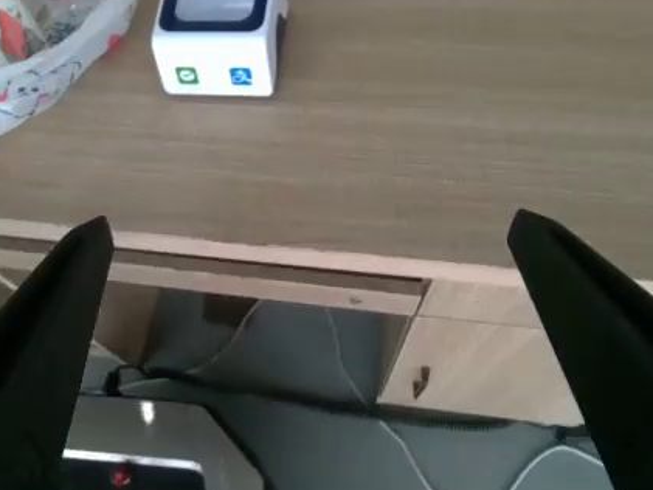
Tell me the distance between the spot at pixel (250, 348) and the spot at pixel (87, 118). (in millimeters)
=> 722 millimeters.
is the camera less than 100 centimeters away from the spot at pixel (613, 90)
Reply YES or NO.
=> YES.
